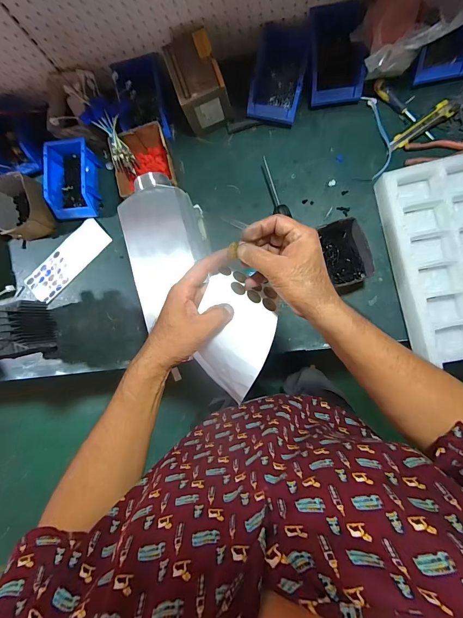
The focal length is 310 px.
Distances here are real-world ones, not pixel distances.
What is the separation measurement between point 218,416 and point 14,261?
2.632ft

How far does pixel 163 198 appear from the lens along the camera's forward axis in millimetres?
595

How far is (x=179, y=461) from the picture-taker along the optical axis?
0.354m

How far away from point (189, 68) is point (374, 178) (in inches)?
19.13

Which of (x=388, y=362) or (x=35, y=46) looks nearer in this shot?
(x=388, y=362)

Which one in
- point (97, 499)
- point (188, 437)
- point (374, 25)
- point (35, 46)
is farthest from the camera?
point (35, 46)

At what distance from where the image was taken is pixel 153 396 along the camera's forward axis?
1.262ft

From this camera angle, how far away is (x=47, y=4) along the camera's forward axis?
0.618m

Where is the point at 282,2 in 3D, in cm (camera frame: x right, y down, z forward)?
(11.0, -66.0, 66.6)

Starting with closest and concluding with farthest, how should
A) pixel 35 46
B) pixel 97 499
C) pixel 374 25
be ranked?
pixel 97 499 < pixel 374 25 < pixel 35 46

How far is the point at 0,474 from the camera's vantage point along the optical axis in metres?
1.937

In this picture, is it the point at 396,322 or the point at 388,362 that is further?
the point at 396,322

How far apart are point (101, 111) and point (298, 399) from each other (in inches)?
29.63

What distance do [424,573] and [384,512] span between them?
0.039 m

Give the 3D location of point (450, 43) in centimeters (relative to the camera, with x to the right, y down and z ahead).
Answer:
(47.6, -57.7, 67.3)

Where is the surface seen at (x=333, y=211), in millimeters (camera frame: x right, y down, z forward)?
(247, -235, 747)

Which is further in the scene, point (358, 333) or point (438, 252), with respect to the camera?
point (438, 252)

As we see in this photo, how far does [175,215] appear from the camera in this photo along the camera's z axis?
59.6 centimetres

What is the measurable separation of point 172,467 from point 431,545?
24.4 cm

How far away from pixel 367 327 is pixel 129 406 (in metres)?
0.288

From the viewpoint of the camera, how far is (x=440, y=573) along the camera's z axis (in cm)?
18.0

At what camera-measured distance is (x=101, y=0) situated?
2.038 ft

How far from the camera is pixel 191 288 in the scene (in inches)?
14.91
